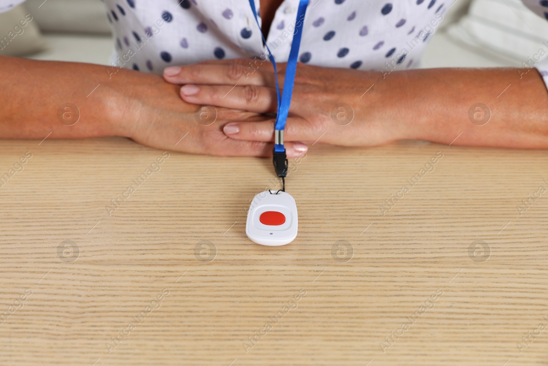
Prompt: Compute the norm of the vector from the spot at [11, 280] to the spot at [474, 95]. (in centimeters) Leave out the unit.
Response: 42.3

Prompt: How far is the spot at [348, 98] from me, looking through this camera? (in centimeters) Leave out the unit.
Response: 47.6

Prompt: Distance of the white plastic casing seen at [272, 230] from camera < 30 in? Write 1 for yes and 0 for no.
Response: 1

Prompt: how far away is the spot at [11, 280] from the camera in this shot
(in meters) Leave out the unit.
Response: 0.357

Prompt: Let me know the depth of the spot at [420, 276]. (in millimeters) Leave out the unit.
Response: 361

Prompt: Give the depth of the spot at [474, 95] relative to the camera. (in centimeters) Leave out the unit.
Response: 46.4

